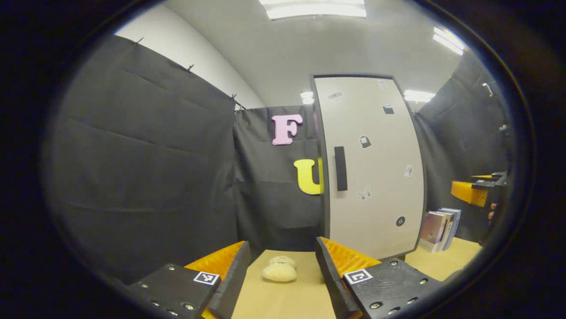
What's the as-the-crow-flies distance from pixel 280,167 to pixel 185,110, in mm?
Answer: ~887 mm
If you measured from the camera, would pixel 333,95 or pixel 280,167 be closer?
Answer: pixel 333,95
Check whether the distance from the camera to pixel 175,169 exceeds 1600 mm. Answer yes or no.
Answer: no
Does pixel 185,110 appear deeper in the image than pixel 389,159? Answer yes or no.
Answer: yes
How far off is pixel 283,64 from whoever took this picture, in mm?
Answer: ~2150 mm
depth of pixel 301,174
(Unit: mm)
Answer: ~1253 mm
